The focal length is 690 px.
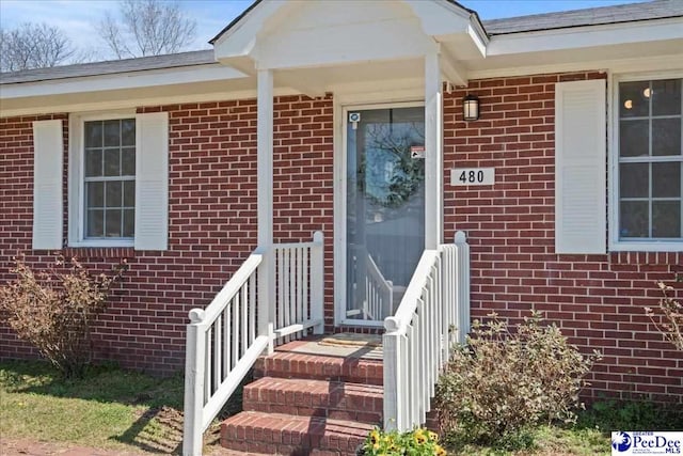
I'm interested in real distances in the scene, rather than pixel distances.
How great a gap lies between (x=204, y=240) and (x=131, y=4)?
872 inches

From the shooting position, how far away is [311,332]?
674cm

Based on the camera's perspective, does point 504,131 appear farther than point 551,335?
Yes

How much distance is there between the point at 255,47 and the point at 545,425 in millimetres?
3900

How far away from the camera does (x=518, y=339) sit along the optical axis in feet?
17.4

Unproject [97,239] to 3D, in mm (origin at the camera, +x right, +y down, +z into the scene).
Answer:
(-2809, 135, 7910)

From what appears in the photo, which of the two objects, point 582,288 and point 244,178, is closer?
point 582,288

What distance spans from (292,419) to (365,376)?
2.15ft

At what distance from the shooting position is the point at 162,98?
744cm

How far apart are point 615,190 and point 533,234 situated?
0.78 meters

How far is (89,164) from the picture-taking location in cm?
798

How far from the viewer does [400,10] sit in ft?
17.7

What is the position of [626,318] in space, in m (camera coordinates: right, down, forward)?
(2.43, 0.77, 5.85)

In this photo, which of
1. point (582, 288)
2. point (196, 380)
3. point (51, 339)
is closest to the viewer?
point (196, 380)

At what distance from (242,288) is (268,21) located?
222 cm

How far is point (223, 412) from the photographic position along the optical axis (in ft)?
19.7

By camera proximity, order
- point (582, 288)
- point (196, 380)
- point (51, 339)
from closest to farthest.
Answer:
point (196, 380), point (582, 288), point (51, 339)

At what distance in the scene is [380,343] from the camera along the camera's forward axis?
6.25 m

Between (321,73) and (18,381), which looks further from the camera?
(18,381)

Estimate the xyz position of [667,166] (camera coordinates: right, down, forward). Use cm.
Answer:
(278, -53, 585)

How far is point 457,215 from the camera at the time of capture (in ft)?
20.9

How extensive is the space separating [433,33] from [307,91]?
1.76m

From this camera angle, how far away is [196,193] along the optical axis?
736cm
